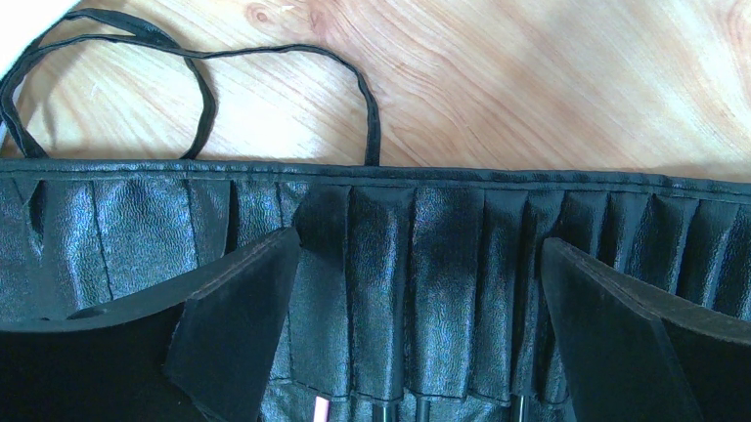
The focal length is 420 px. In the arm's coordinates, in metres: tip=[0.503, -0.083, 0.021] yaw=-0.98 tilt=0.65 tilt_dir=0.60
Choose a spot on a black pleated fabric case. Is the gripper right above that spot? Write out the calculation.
Black pleated fabric case: pixel (417, 321)
Spot straight below the gripper: (418, 244)
Gap right in the image ≈ 0.000 m
Gap up in the image ≈ -0.029 m
Image right, in the arm's axes = (cos(yaw), sin(yaw)) = (cos(-0.98), sin(-0.98)) = (0.557, -0.830)
Image up, in the arm's axes = (-sin(yaw), cos(yaw)) = (0.830, 0.557)
Move = gap right · image right + gap up · image up = 0.000 · (0.557, -0.830) + (-0.029) · (0.830, 0.557) = (-0.024, -0.016) m
New position = tip + move = (0.503, -0.083) + (-0.024, -0.016) = (0.479, -0.099) m
Distance to move = √((-0.024)² + (-0.016)²) = 0.029 m
Lined up (within 0.02 m)? 0.029 ≥ 0.02, so no
